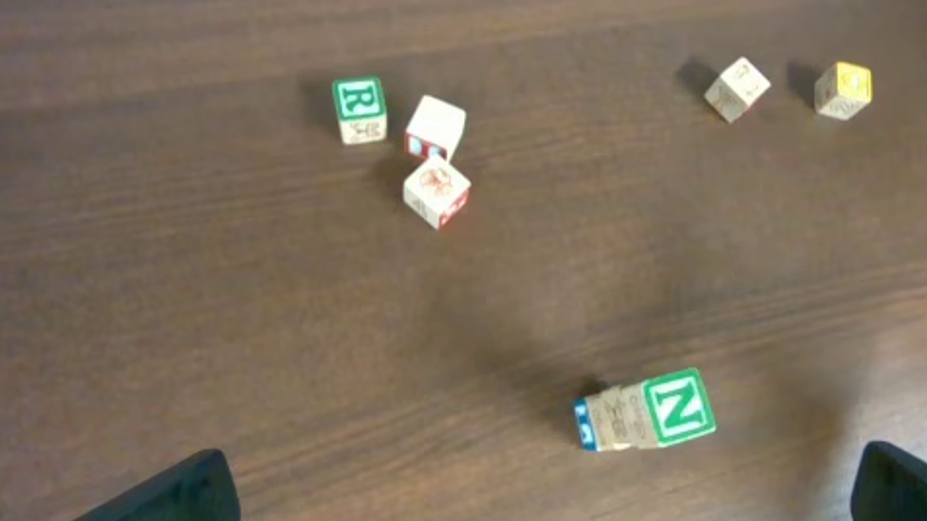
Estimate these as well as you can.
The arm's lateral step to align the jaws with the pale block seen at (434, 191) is seven centimetres left.
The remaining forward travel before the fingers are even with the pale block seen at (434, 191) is thirty centimetres.
